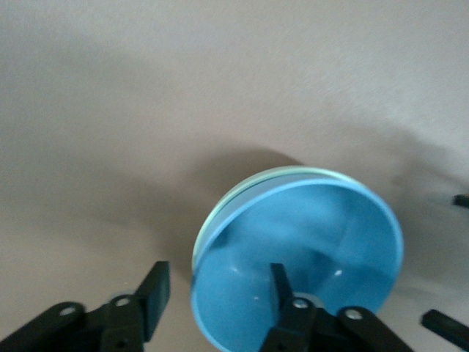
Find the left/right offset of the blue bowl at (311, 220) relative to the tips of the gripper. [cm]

Right by 6.4 centimetres.

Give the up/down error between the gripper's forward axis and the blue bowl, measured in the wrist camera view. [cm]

Up by 2.9 centimetres.

